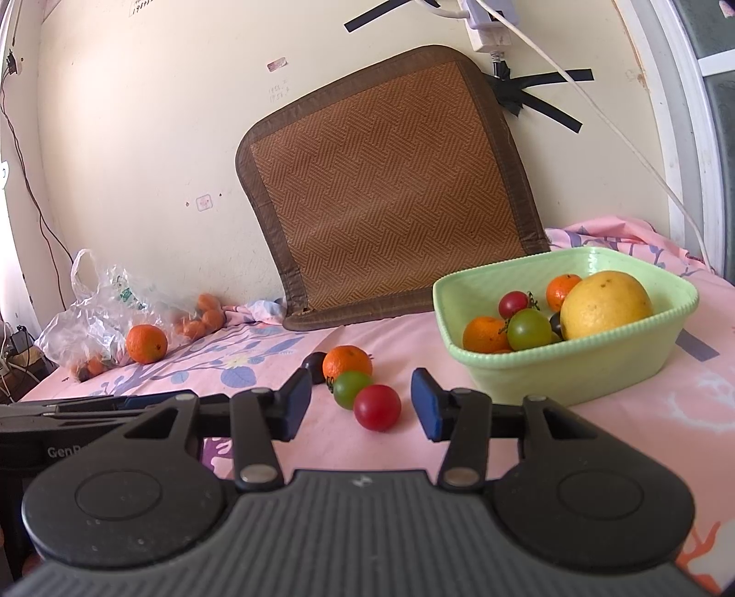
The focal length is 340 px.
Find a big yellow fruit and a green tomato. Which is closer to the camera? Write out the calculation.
Big yellow fruit: pixel (605, 303), depth ~ 15.3 cm
Green tomato: pixel (350, 388), depth ~ 22.6 cm
Depths: 15.3 < 22.6
Answer: big yellow fruit
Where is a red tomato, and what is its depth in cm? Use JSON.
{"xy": [377, 407], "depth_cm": 19.9}
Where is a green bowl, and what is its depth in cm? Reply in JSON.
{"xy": [574, 368], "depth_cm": 14.9}
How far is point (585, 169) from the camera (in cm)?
38.4
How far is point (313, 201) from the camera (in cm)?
48.1
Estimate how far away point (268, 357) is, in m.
0.371
